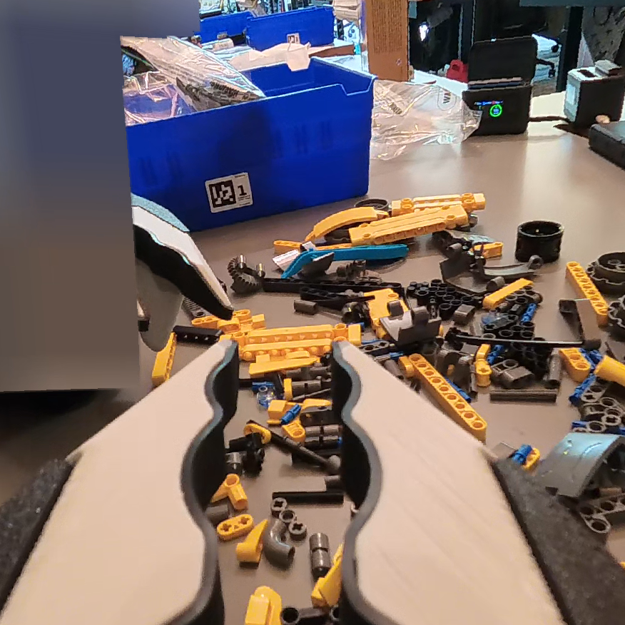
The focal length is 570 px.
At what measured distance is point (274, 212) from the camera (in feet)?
1.899

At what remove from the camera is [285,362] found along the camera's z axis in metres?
0.325

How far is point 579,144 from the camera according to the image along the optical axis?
65.7 cm

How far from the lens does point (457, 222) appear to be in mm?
455

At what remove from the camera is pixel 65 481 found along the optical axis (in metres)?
0.086

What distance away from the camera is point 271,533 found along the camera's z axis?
0.217m

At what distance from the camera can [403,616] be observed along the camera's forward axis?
0.065 meters

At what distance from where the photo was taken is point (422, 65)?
4.395 meters
